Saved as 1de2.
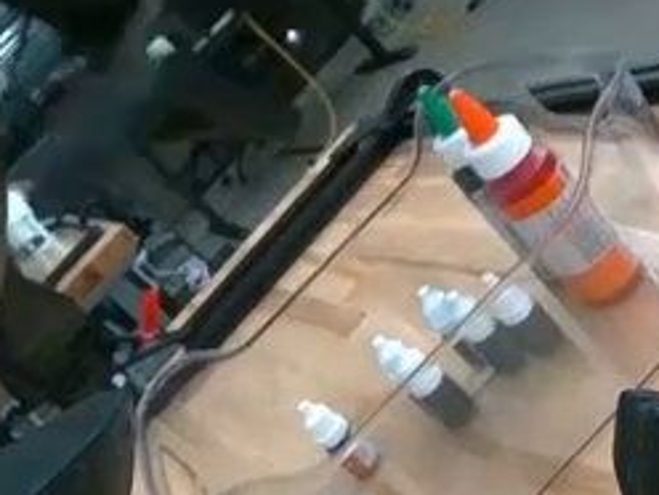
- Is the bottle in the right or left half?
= right
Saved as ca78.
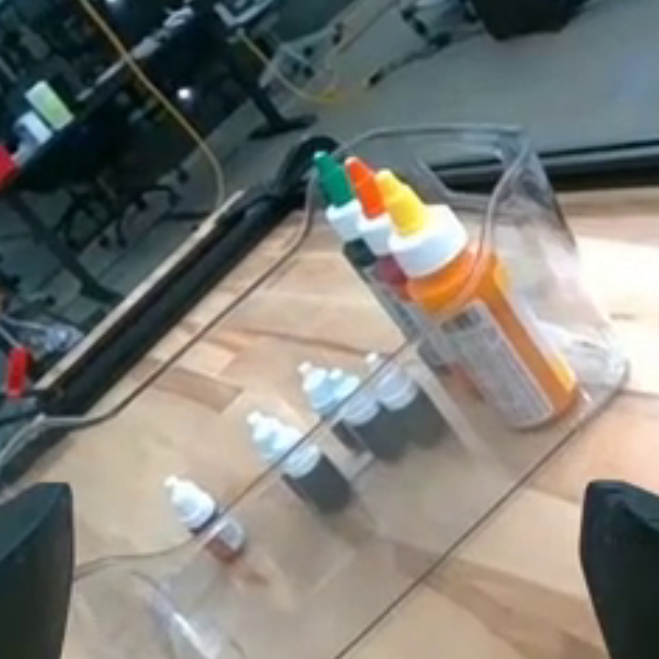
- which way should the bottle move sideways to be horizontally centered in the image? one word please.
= left
